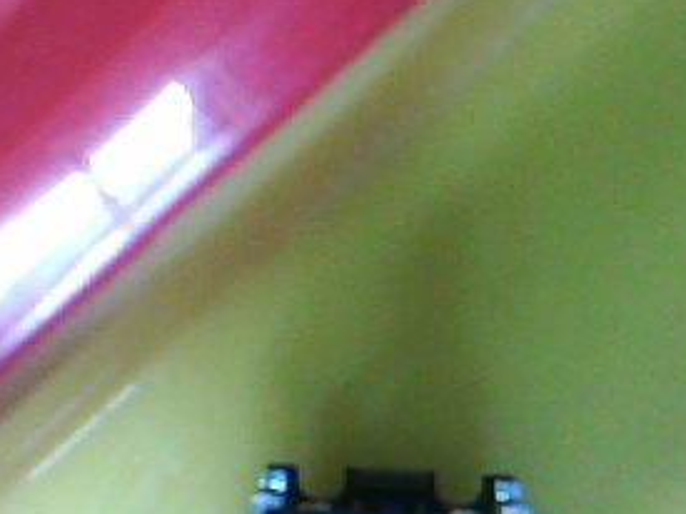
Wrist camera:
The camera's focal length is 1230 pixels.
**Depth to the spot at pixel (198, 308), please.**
143 millimetres

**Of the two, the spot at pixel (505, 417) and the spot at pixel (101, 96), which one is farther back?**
The spot at pixel (505, 417)

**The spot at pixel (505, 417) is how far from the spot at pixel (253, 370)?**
31 millimetres

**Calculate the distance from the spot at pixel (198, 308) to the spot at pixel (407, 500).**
36 millimetres

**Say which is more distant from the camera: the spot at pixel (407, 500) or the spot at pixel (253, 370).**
The spot at pixel (253, 370)

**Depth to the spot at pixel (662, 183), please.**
143 millimetres

